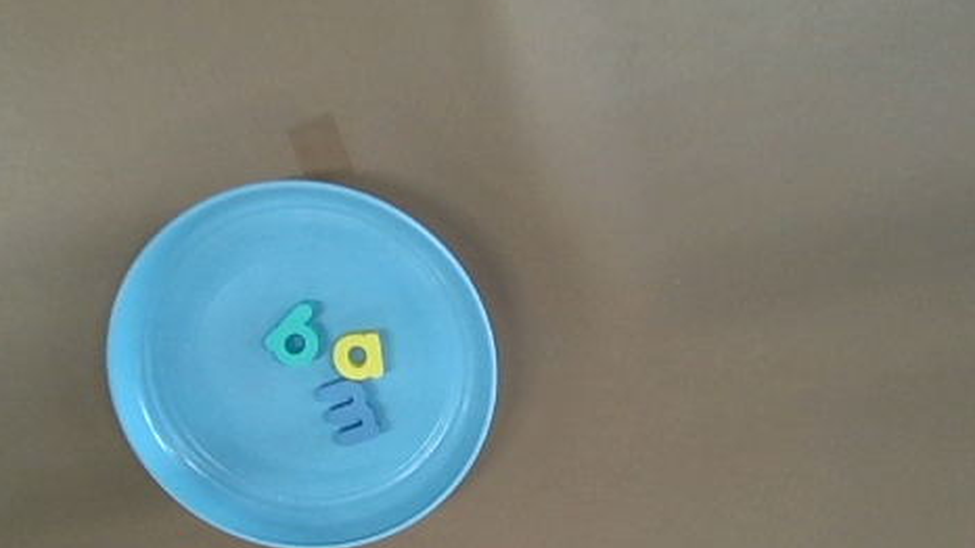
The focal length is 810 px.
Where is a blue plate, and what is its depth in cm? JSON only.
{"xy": [222, 417], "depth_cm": 43.9}
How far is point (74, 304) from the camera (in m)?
0.427
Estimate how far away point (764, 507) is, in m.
0.450
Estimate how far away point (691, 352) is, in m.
0.421
